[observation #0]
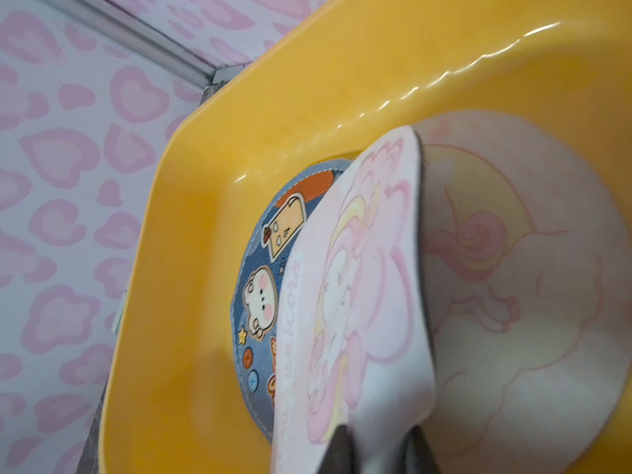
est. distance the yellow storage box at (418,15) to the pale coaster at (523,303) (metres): 0.139
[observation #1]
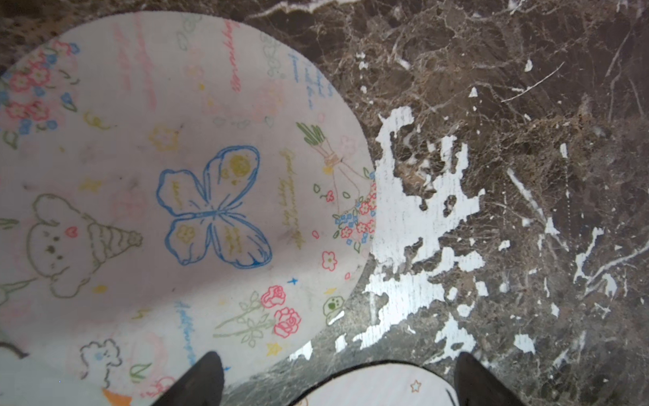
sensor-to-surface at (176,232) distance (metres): 0.132
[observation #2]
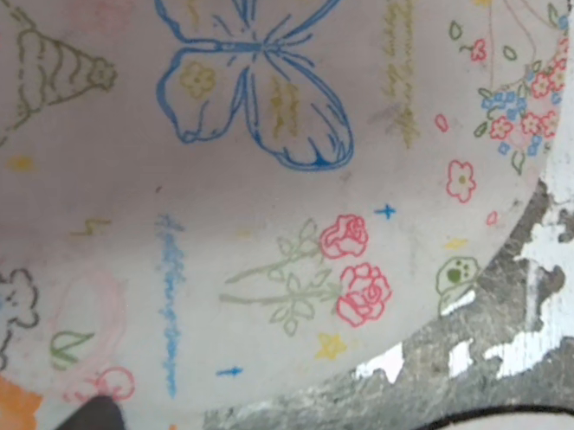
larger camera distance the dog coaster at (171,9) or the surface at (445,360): surface at (445,360)
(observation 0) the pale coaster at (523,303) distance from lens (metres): 0.132
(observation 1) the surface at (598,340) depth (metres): 0.225
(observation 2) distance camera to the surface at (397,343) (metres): 0.172
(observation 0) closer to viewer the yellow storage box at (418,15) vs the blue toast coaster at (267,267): yellow storage box
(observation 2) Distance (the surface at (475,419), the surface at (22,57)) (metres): 0.151
